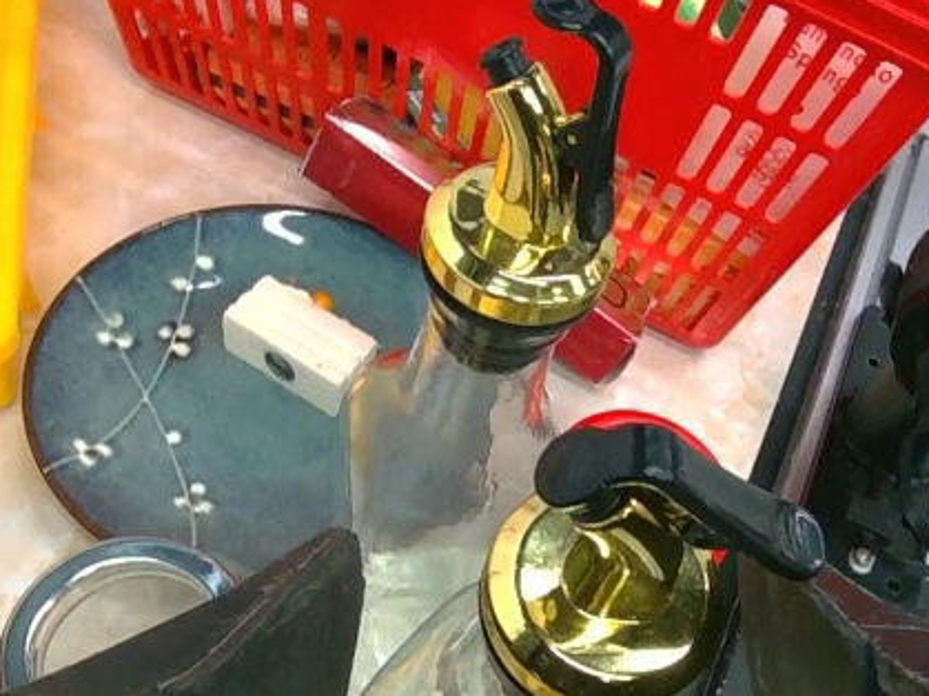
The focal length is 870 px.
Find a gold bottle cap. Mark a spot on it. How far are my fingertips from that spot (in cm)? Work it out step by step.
Where the fingertips would meet: pixel (546, 547), depth ≈ 14.9 cm
Gold bottle cap: pixel (597, 617), depth ≈ 11.6 cm
Forward = object depth - fingertip depth = 11.6 - 14.9 = -3.3 cm
Right of the fingertips ≈ 0.7 cm
Down from the fingertips ≈ 0.5 cm
Straight-line distance = sqrt(forward^2 + right^2 + down^2) = sqrt((-3.3)^2 + 0.7^2 + 0.5^2) = 3.4 cm
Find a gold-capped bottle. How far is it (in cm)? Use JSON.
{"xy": [448, 417], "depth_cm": 18.3}
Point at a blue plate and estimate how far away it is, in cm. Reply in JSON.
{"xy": [158, 435], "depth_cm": 38.8}
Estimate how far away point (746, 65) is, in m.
0.345
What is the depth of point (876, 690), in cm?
8.5
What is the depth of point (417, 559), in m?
0.218
